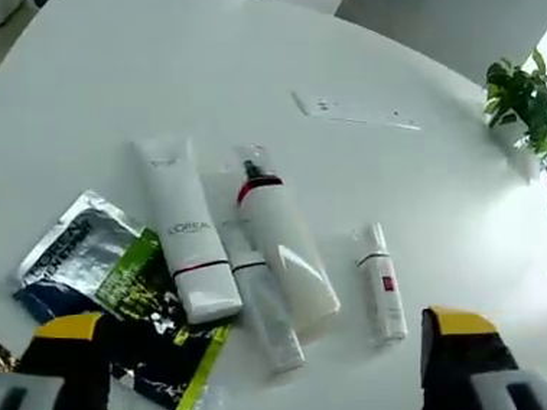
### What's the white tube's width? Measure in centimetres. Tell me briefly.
It measures about 4.3 cm.

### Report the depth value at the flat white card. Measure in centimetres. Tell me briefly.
49.7 cm or so.

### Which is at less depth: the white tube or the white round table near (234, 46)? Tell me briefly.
The white tube is closest.

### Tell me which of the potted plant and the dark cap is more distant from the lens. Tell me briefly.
The potted plant, by depth.

